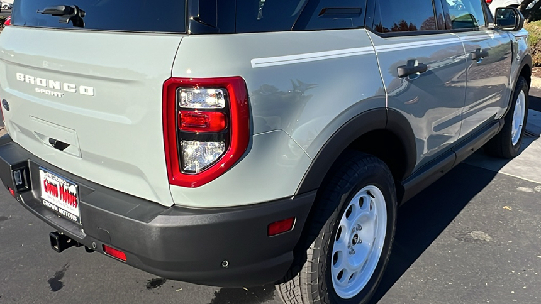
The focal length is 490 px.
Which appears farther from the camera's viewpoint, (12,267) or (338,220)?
(12,267)

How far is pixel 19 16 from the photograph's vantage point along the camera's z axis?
2.79 m

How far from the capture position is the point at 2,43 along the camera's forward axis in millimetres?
2804

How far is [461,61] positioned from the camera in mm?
3297

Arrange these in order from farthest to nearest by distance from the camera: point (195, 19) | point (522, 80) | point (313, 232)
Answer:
point (522, 80) > point (313, 232) > point (195, 19)

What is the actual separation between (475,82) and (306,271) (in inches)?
84.7

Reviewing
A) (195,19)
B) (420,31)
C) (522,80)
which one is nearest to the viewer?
(195,19)

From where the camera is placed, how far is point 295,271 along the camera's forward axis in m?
2.30

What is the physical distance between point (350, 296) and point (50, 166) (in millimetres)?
1680

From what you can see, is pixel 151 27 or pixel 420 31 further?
pixel 420 31

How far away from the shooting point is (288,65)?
1968 millimetres

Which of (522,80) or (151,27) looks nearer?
(151,27)

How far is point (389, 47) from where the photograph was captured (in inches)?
101

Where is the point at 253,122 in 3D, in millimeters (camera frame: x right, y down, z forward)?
(-65, -116, 1862)

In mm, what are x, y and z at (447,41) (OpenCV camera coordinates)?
(1168, -734, 3168)

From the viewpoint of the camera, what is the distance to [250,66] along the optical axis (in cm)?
183

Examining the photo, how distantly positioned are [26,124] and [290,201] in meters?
1.55

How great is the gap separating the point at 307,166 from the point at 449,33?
1.84m

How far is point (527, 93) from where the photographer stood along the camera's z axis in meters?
5.19

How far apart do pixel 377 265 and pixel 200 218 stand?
1276 mm

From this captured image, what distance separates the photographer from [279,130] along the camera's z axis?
77.0 inches

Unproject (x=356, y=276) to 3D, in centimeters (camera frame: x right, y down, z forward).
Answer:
(47, 66, 269)

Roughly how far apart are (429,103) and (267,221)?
1.47 meters
